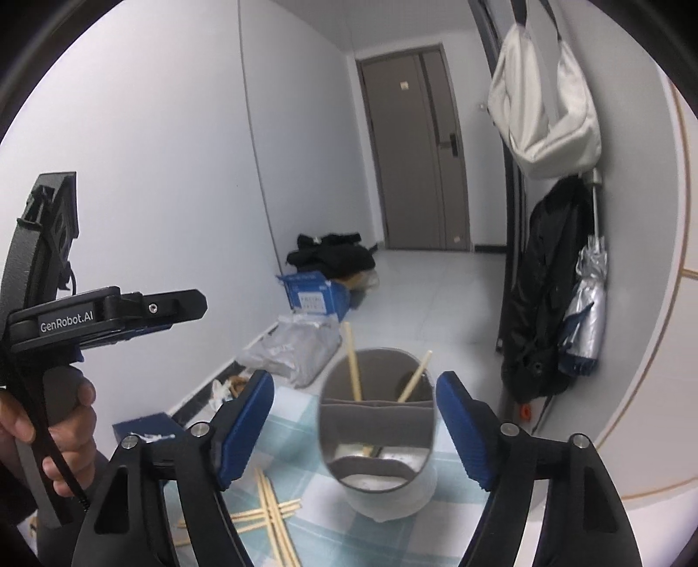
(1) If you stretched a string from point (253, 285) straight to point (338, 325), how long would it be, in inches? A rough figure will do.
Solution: 20 in
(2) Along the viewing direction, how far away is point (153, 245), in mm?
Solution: 789 mm
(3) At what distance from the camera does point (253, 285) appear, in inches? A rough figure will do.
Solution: 51 in
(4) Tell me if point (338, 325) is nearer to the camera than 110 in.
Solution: yep
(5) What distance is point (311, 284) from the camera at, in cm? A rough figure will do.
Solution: 141 cm
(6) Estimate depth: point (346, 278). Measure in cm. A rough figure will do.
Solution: 145 cm
